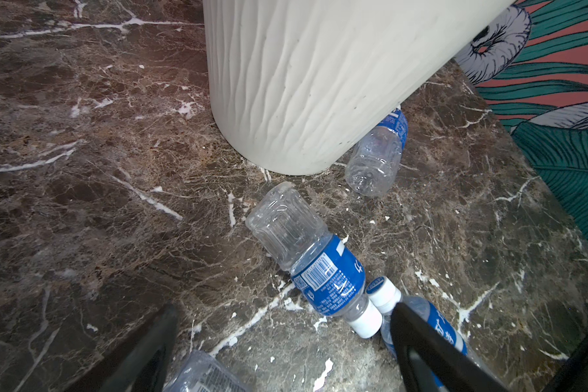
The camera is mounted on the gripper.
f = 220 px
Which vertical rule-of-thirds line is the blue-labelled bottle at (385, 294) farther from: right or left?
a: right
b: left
b: left
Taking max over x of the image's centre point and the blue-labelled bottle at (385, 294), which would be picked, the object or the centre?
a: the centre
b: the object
b: the object
